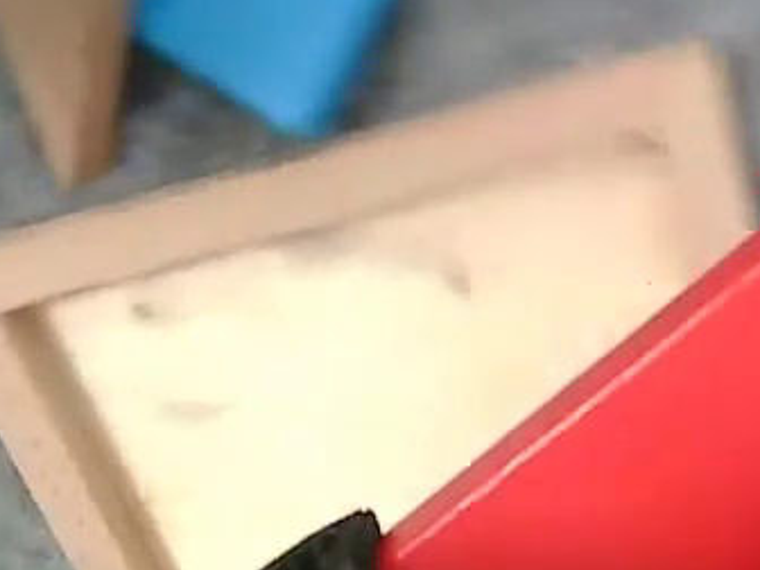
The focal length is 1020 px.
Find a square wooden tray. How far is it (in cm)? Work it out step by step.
Position in the image: (216, 365)
Edge pixels: (21, 469), (725, 82)
Apparent size = √((725 - 21)² + (469 - 82)²) = 803 px
True size ≈ 12.9 cm
Depth = focal length · true size / apparent size = 1020 · 12.9 / 803 = 16.4 cm
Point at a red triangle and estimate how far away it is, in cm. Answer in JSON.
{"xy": [623, 568], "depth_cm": 11.5}
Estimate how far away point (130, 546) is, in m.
0.18
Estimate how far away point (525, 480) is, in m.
0.11
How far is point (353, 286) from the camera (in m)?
0.17
